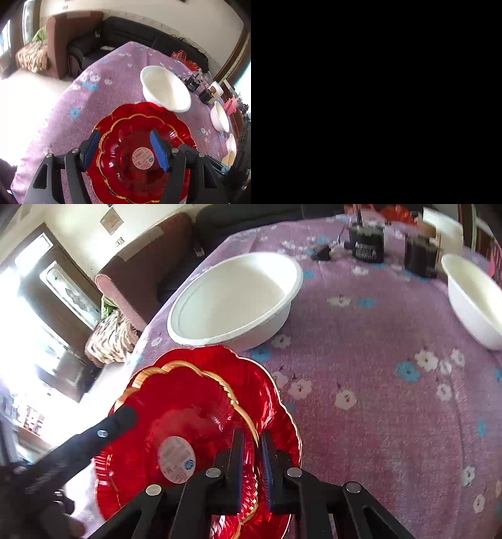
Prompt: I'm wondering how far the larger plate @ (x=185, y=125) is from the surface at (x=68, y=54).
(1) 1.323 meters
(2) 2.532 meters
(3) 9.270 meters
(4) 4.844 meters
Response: 1

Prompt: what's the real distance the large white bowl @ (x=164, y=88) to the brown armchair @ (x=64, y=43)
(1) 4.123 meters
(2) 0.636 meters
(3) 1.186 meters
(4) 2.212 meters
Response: 3

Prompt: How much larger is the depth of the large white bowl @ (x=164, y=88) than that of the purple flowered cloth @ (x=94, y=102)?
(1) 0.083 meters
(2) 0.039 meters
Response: 1

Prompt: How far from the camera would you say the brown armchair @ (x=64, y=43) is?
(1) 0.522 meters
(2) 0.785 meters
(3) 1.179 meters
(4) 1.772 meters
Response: 2

